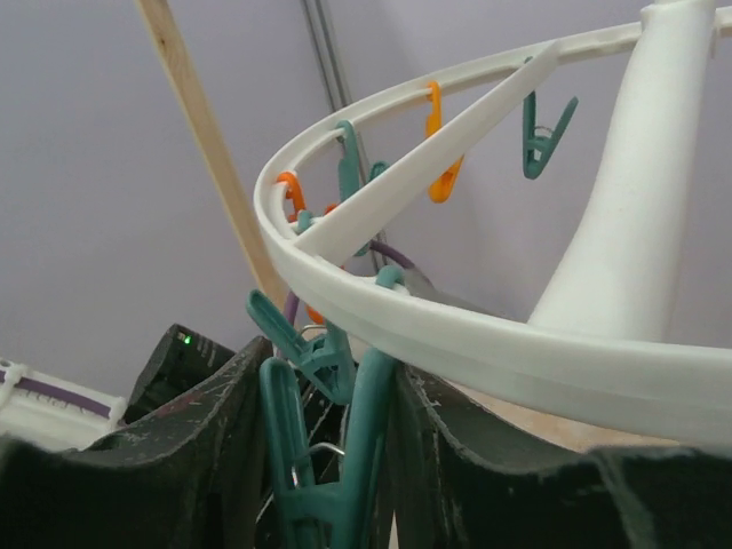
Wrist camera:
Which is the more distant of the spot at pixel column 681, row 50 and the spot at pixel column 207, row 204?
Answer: The spot at pixel column 207, row 204.
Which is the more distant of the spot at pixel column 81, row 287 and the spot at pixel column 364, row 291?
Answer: The spot at pixel column 81, row 287.
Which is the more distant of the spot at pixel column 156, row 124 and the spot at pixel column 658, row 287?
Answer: The spot at pixel column 156, row 124.
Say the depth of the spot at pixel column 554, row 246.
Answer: Approx. 26.8 in.
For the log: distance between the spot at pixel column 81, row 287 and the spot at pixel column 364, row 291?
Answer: Approx. 28.1 in.
